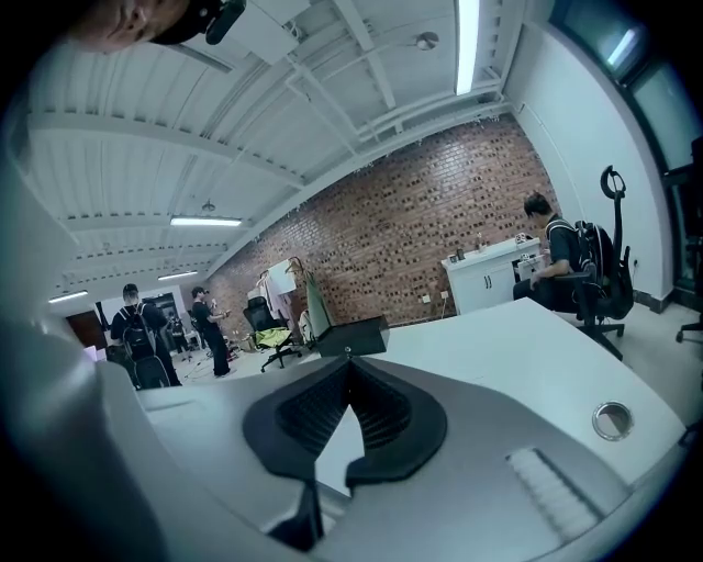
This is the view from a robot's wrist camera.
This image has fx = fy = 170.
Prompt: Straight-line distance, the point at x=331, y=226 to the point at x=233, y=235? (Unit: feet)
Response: 9.3 ft

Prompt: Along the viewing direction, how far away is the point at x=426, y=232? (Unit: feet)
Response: 6.3 ft

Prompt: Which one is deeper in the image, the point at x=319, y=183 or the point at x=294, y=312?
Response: the point at x=294, y=312

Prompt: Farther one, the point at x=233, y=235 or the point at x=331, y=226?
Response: the point at x=233, y=235

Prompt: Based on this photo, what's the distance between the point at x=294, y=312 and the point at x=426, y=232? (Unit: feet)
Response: 8.4 ft

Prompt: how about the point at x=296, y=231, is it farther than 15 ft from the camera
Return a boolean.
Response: false

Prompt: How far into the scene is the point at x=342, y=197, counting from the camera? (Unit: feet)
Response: 7.5 ft

